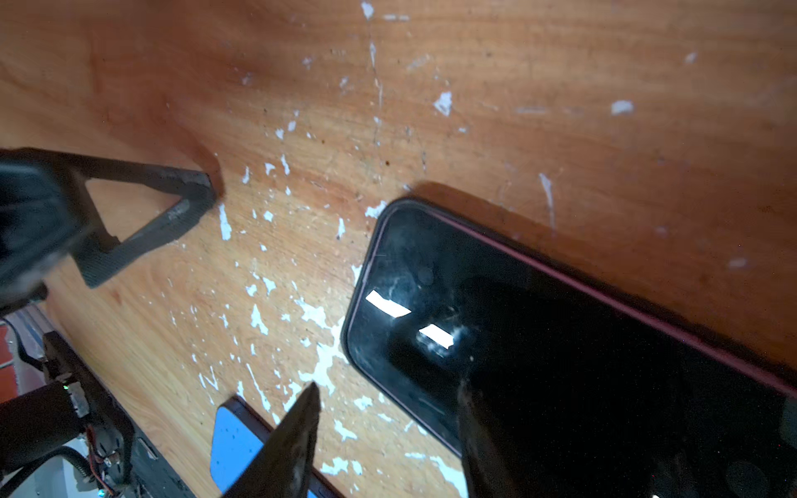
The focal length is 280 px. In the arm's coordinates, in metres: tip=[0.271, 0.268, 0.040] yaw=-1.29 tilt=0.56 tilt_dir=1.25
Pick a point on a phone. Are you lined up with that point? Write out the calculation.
Phone: at (629, 405)
Where the gripper would land: (406, 373)
Offset right in the image ≈ 0.067 m
Offset up in the image ≈ 0.012 m, after correcting for the viewing angle (in raw pixels, the point is below the landing spot)
Image right, in the arm's axes = (cos(yaw), sin(yaw)) = (cos(-1.29), sin(-1.29)) = (0.277, -0.961)
Image up, in the arm's axes = (-sin(yaw), cos(yaw)) = (0.961, 0.277)
Move = offset right × image right + offset up × image up = 0.067 × (0.277, -0.961) + 0.012 × (0.961, 0.277) = (0.030, -0.061) m
Target = tip + move = (0.271, 0.268) + (0.030, -0.061) = (0.301, 0.207) m
Length of the move = √(0.030² + (-0.061)²) = 0.068 m
Lined up (within 0.02 m)? 0.068 ≥ 0.02, so no
